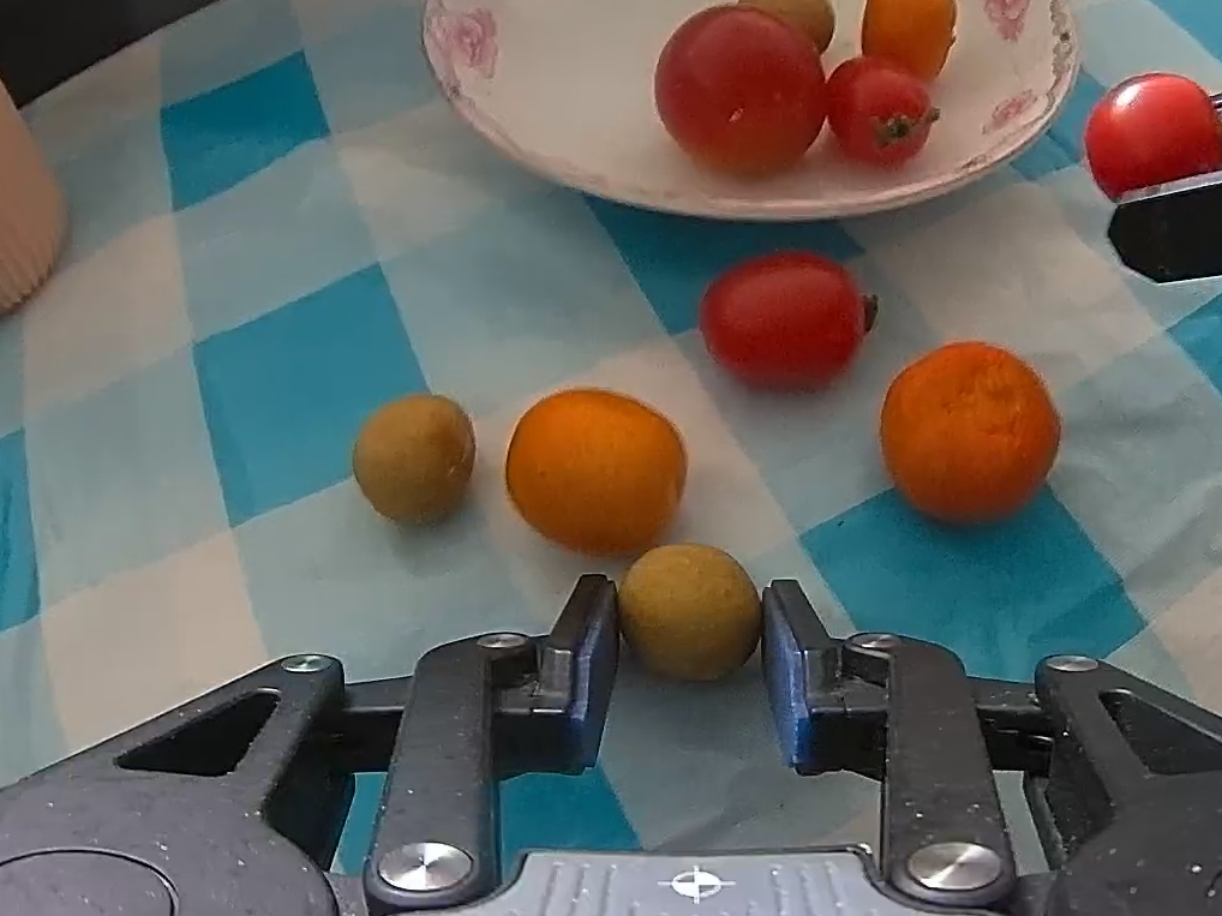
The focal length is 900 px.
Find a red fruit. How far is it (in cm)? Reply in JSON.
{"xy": [741, 84], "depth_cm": 20.1}
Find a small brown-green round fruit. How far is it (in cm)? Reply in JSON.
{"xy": [687, 599], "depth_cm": 14.4}
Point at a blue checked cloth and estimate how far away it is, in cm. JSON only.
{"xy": [100, 502], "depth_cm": 18.6}
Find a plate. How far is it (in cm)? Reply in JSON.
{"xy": [553, 13], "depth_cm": 26.1}
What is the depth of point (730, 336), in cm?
18.8
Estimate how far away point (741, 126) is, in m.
0.205
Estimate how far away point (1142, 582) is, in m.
0.176
